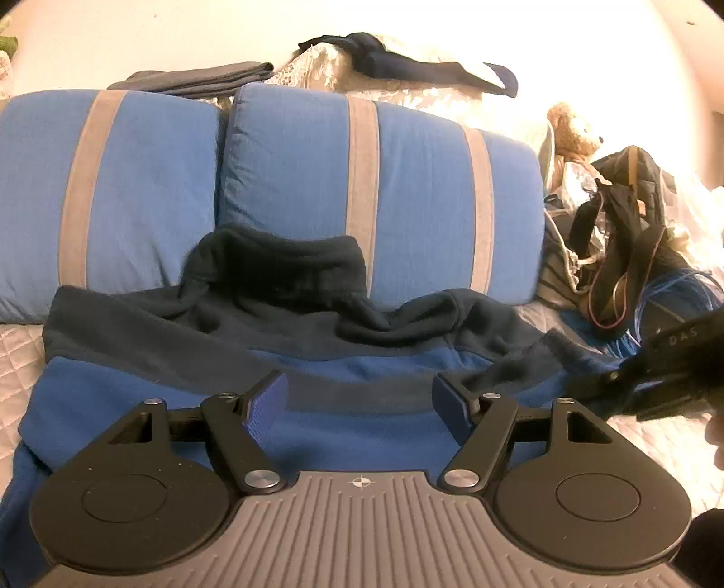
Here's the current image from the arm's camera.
1. Which sits further from the lens, the spot at pixel (242,478) or the spot at pixel (488,44)?
Options: the spot at pixel (488,44) | the spot at pixel (242,478)
the spot at pixel (488,44)
2. Which sits further from the lens, the spot at pixel (112,362) or the spot at pixel (557,560)?
Options: the spot at pixel (557,560) | the spot at pixel (112,362)
the spot at pixel (112,362)
3. Which sits further from the lens, the spot at pixel (471,40) or the spot at pixel (149,552)?
Options: the spot at pixel (471,40) | the spot at pixel (149,552)
the spot at pixel (471,40)
4. How far does the spot at pixel (149,552) sit from the spot at pixel (522,496)?
Options: 11.4 centimeters | 6.9 centimeters
6.9 centimeters
